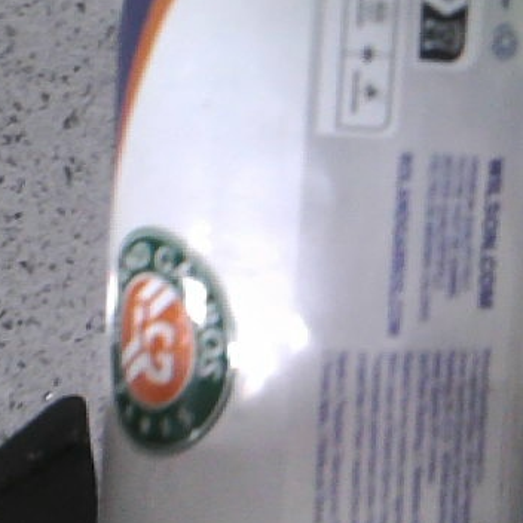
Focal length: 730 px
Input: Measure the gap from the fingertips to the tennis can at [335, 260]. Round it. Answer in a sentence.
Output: From the end effector fingertips to the tennis can at [335, 260] it is 4cm.
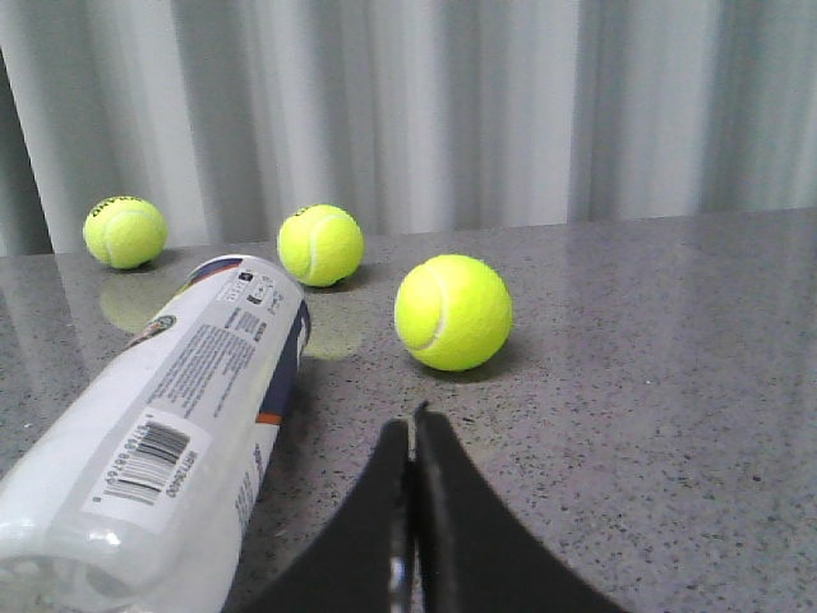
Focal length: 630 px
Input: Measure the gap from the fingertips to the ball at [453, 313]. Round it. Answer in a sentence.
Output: From the end effector fingertips to the ball at [453, 313] it is 22cm.
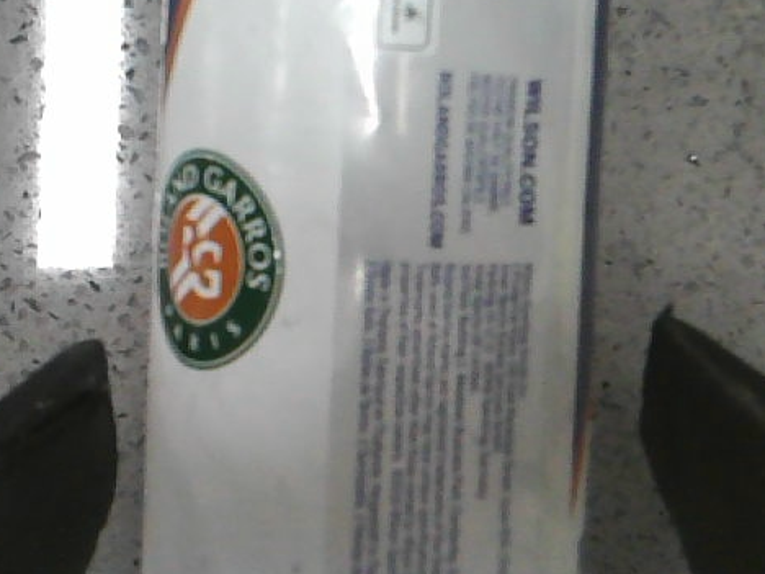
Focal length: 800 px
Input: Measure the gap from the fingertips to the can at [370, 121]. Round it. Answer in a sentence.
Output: From the end effector fingertips to the can at [370, 121] it is 4cm.
